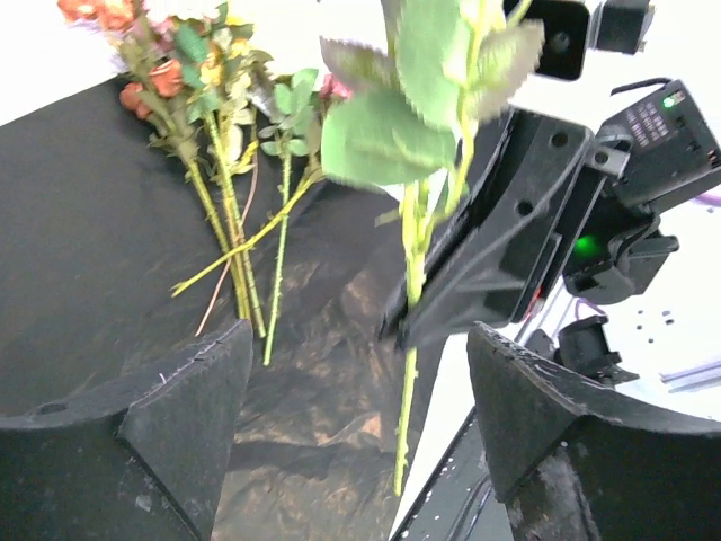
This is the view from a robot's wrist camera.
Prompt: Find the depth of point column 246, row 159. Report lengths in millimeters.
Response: 526

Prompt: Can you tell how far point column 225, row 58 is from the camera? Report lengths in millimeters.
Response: 553

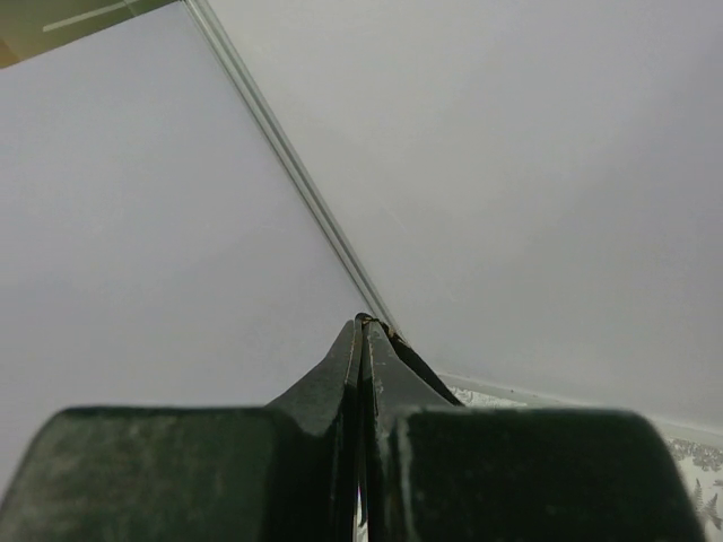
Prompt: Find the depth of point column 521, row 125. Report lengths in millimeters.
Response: 557

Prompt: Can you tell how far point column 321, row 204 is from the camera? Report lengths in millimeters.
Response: 953

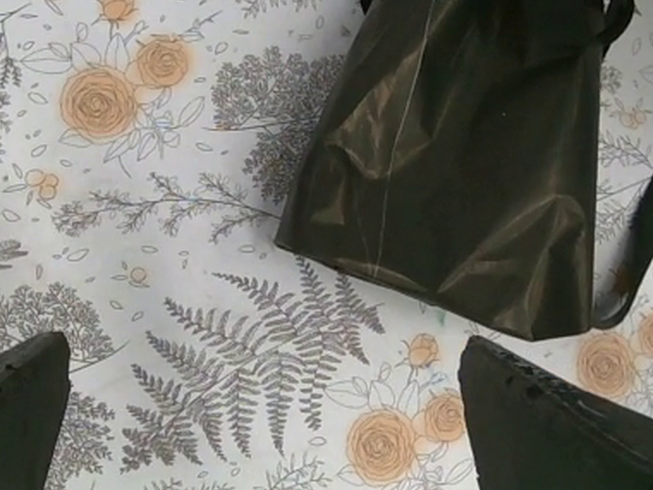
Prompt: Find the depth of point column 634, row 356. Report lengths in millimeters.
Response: 415

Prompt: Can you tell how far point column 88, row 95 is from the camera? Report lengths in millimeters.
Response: 344

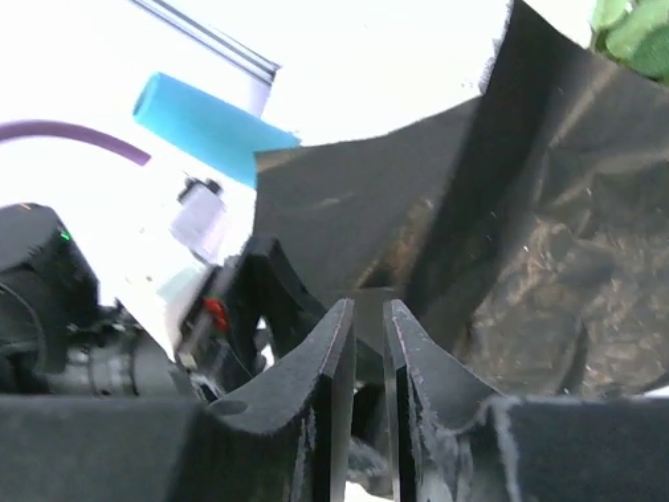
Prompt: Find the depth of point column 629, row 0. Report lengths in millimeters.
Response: 313

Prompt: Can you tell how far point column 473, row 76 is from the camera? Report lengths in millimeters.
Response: 537

